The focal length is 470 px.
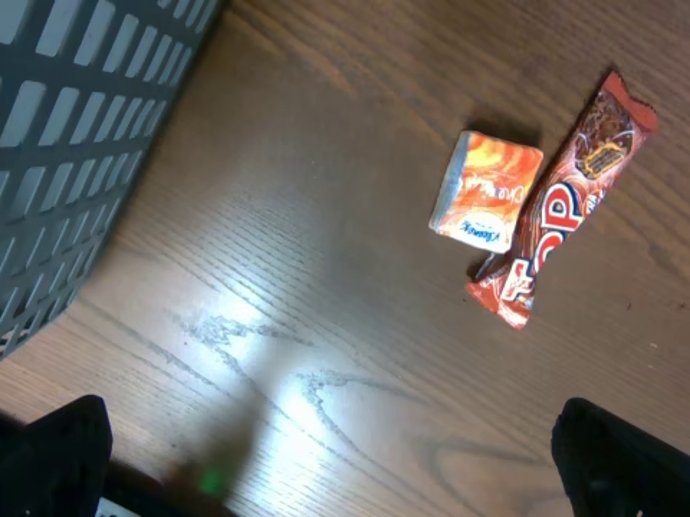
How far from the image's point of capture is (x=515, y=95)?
332mm

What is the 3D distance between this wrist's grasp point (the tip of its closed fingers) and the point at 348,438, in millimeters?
325

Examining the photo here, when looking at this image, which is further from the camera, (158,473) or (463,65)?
(158,473)

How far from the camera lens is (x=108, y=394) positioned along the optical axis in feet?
1.301

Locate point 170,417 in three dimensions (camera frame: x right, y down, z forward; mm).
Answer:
(-152, 138, 399)

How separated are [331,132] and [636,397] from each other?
12.53 inches

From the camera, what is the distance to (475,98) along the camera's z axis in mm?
334

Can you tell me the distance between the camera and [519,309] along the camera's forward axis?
34.0cm

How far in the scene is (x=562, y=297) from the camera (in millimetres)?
363

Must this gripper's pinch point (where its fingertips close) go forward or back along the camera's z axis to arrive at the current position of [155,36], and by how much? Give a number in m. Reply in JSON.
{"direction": "forward", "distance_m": 0.144}

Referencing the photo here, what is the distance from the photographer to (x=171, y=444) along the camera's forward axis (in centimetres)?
40.6

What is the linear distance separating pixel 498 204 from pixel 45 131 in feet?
0.859

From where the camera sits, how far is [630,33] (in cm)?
32.1

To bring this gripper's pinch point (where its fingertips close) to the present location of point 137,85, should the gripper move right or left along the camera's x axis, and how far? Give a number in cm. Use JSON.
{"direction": "left", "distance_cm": 11.0}

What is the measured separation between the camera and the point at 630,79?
32.7cm

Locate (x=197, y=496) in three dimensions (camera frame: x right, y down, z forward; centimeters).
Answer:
(-13.4, 21.6, 41.6)

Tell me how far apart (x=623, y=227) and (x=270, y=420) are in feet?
1.038

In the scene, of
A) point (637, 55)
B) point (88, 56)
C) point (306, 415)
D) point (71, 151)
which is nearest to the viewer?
point (88, 56)

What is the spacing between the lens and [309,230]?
0.359 metres

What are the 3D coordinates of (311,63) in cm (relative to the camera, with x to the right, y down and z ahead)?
(-2.4, -13.9, 33.3)

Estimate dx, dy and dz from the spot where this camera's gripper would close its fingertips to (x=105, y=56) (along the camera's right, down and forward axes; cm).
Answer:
(-10.2, -12.4, 10.8)

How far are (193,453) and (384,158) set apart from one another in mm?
301

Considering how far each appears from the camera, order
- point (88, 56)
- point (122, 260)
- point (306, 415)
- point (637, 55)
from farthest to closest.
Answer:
1. point (306, 415)
2. point (122, 260)
3. point (637, 55)
4. point (88, 56)

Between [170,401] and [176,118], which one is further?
[170,401]

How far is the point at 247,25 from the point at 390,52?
0.103 metres

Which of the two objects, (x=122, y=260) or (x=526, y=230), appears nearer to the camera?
(x=526, y=230)

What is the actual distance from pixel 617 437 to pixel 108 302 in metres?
0.385
